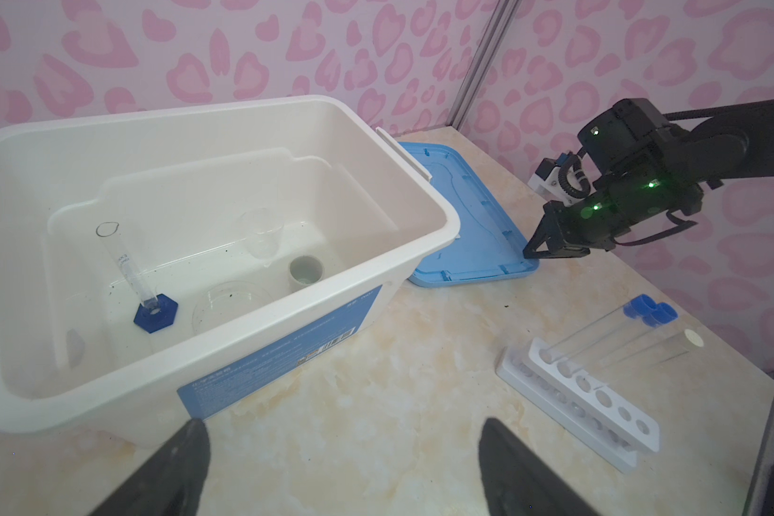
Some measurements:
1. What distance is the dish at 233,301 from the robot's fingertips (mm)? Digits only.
309
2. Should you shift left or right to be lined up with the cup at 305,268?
left
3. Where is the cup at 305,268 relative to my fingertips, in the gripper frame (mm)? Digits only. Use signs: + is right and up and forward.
(-40, -108, 294)
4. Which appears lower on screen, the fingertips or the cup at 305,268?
The fingertips
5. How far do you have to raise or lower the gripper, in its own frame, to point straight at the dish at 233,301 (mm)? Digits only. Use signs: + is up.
-127
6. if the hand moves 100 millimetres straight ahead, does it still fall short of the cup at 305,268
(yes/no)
Yes
